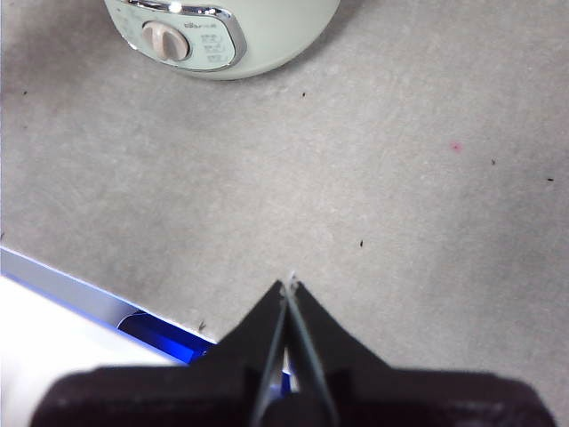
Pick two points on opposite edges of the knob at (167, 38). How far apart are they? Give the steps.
Real span ≈ 2.7 cm
Edge pixels: (152, 50), (177, 31)
Span in pixels = sqrt((177 - 152)^2 + (50 - 31)^2) = 31 px
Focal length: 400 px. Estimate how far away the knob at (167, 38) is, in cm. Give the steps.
Distance from the camera = focal length * real span / span in pixels = 400 * 2.7 / 31 = 34.8 cm
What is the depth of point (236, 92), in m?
0.423
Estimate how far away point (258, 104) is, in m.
0.418
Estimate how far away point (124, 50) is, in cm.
44.6
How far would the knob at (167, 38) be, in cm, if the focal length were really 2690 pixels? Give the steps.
Distance from the camera = focal length * real span / span in pixels = 2690 * 2.7 / 31 = 234.3 cm
